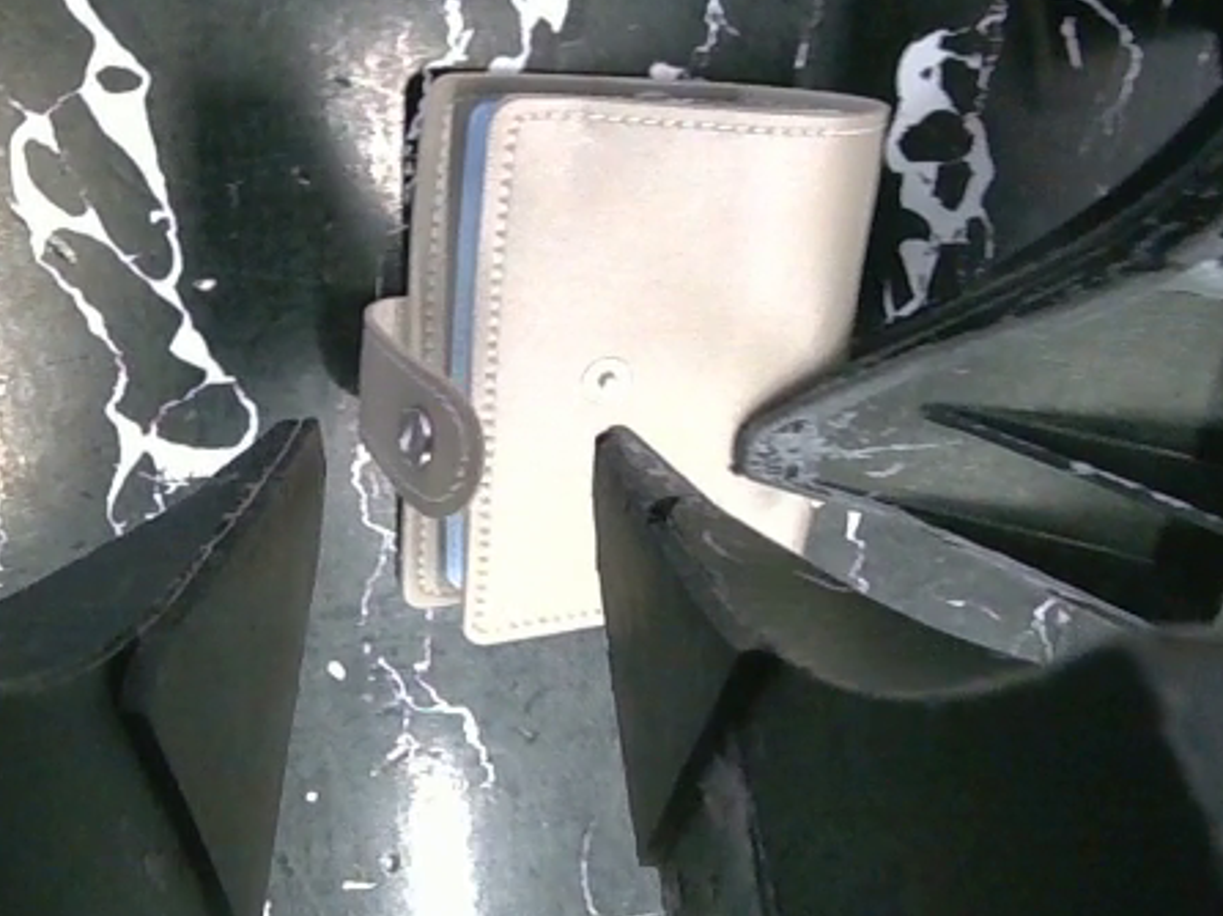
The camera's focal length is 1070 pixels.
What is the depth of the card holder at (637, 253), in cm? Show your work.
True span ≈ 7.9 cm
Edges: (366, 329), (790, 386)
Span in the image = √((790 − 366)² + (386 − 329)²) = 428 px
Distance = focal length × true span ÷ span in the image = 1070 × 7.9 ÷ 428 = 19.8 cm
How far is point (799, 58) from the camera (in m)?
0.205
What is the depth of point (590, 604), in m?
0.207
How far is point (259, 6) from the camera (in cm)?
17.9
